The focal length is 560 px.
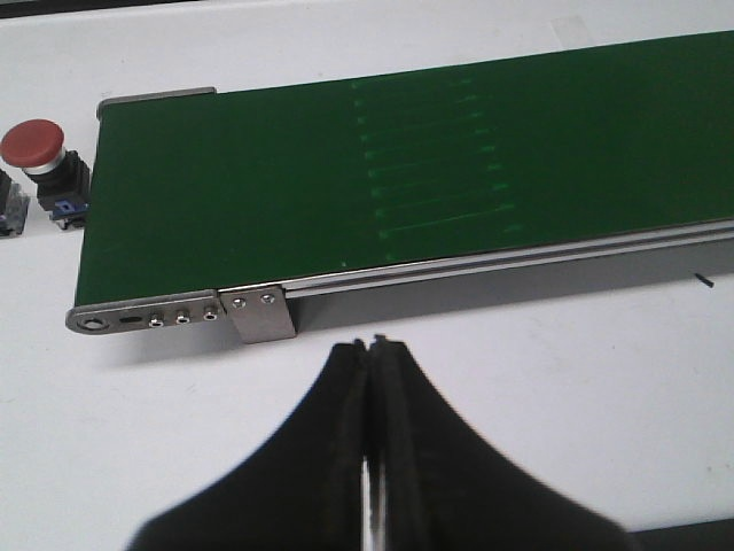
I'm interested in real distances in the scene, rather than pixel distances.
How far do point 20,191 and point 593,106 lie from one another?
0.409m

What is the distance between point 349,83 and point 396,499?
34.7 centimetres

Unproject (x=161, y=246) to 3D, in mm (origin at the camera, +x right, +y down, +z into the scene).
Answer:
(-117, -2, 320)

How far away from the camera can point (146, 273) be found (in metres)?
0.310

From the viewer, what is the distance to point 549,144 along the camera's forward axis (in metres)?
0.351

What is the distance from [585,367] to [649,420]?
4.4 cm

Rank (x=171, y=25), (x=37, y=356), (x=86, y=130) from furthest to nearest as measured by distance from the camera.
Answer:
(x=171, y=25) > (x=86, y=130) > (x=37, y=356)

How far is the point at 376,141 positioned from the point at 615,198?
0.146 metres

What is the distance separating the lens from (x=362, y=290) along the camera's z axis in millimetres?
383

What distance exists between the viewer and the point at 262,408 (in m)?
0.342

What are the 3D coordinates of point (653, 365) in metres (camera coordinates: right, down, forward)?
(0.176, 0.071, 0.350)

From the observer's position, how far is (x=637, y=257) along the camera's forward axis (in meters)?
0.390

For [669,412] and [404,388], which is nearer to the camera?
[404,388]

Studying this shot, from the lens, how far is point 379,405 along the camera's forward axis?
96 mm

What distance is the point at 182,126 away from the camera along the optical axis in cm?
36.7

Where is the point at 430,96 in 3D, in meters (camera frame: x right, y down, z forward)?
(0.042, -0.102, 0.375)

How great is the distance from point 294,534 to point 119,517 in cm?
30.8

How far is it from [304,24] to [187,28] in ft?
0.355

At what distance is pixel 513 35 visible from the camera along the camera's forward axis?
511 millimetres

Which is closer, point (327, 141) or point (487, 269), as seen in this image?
point (487, 269)

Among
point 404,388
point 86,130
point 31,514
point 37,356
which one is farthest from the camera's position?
point 86,130

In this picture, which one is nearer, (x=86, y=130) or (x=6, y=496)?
(x=6, y=496)

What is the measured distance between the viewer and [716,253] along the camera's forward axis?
39.1 cm
